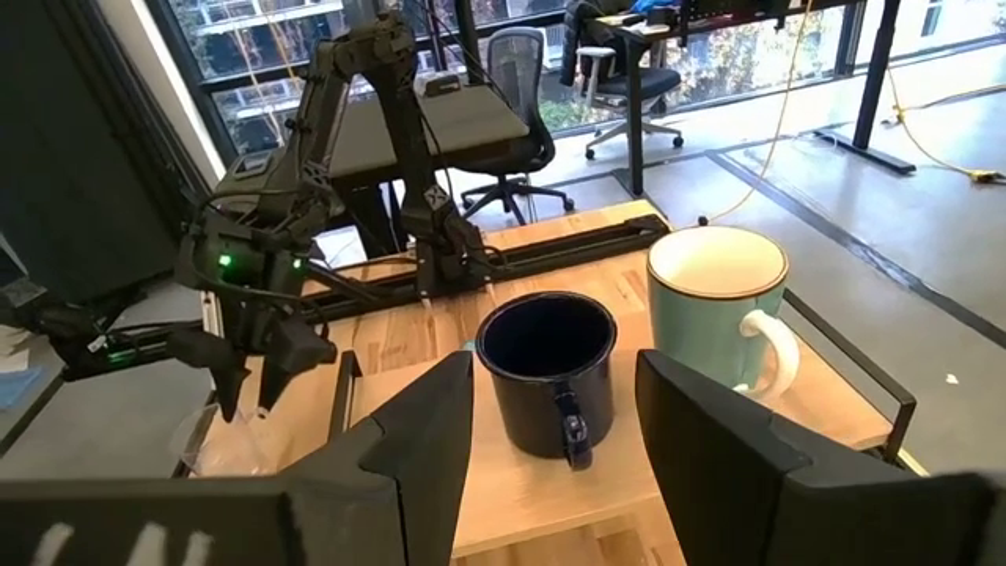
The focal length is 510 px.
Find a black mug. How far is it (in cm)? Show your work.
Pixel: (546, 335)
Edges: (543, 456), (547, 292)
Apparent size = sqrt((547 - 543)**2 + (456 - 292)**2) = 164 px
True size ~ 12.4 cm
Distance from the camera = focal length * true size / apparent size = 510 * 12.4 / 164 = 38.6 cm
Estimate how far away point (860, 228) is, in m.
2.520
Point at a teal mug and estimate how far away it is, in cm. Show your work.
Pixel: (717, 266)
Edges: (651, 322), (779, 307)
Apparent size = sqrt((779 - 651)**2 + (322 - 307)**2) = 129 px
True size ~ 8.7 cm
Distance from the camera = focal length * true size / apparent size = 510 * 8.7 / 129 = 34.4 cm
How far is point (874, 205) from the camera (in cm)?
268.4
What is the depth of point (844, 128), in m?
3.518
